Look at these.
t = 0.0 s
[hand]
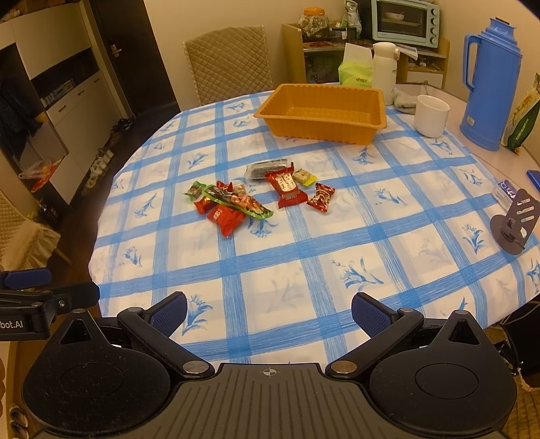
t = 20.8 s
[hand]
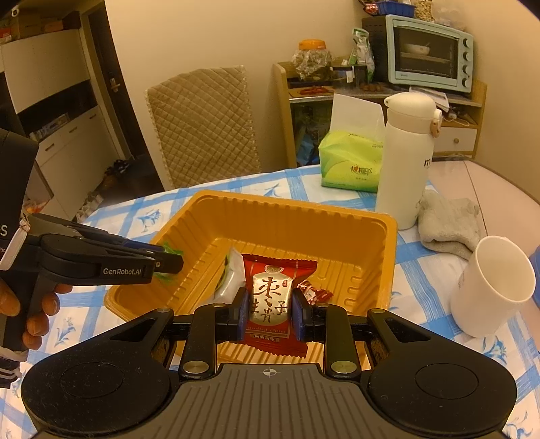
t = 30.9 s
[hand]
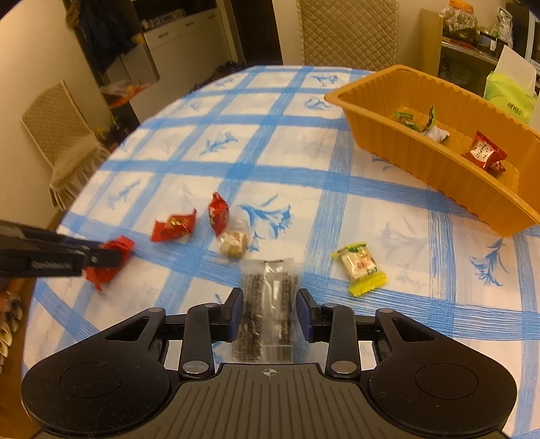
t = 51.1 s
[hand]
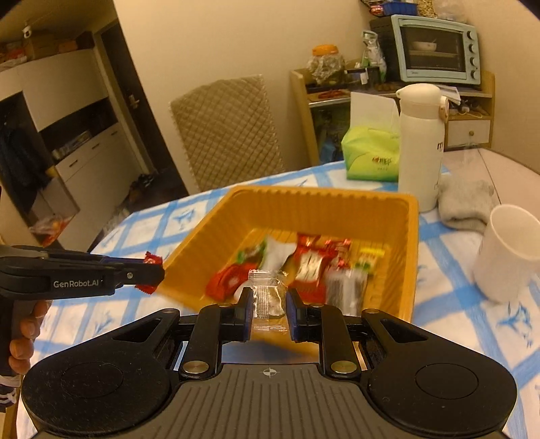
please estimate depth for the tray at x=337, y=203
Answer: Around 317 millimeters.
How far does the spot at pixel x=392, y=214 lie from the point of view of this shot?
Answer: Approximately 286 millimeters.
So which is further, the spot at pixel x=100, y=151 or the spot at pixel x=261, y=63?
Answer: The spot at pixel x=100, y=151 is farther.
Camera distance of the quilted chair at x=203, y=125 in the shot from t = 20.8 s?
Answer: 968 millimeters, roughly.
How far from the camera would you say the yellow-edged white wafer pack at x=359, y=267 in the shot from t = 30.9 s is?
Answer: The camera is 183 millimeters from the yellow-edged white wafer pack at x=359, y=267 in the shot from t = 30.9 s.
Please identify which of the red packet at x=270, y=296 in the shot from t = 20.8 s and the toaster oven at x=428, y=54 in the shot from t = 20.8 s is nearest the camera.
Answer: Closer: the red packet
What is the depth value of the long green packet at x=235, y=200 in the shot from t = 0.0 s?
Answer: The long green packet at x=235, y=200 in the shot from t = 0.0 s sits about 387 millimeters away.
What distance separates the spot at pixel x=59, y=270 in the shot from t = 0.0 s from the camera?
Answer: The depth is 1382 millimeters.
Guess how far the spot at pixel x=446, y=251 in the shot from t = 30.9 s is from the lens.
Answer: Its depth is about 187 millimeters.
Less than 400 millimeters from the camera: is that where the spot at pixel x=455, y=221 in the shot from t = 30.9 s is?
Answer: yep
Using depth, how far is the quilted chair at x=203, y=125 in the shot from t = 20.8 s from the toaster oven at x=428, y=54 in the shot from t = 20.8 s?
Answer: My estimate is 1015 millimeters.
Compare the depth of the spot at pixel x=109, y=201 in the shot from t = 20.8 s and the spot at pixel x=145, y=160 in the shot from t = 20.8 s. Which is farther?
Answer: The farther one is the spot at pixel x=145, y=160 in the shot from t = 20.8 s.
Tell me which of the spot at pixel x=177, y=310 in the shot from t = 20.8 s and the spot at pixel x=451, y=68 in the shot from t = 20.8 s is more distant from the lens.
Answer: The spot at pixel x=451, y=68 in the shot from t = 20.8 s is more distant.
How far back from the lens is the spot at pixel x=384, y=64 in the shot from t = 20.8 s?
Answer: Roughly 750 millimeters from the viewpoint.
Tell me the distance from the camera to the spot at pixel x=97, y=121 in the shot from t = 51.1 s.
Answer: I'd estimate 2226 millimeters.
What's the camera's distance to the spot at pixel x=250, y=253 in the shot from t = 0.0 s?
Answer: 364 millimeters or so.
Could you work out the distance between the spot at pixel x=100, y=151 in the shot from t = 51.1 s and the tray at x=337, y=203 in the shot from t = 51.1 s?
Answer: They're about 2716 millimeters apart.
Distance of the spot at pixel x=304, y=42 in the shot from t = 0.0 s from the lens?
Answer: 1043 millimeters or so.
